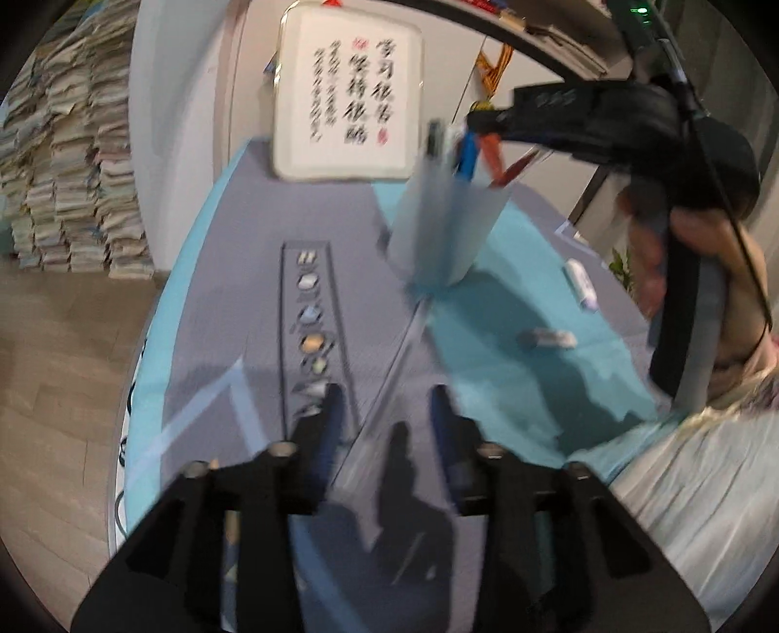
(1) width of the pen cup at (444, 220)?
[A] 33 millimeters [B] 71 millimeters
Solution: B
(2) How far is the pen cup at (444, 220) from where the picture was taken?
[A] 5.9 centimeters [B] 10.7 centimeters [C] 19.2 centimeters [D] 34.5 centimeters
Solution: C
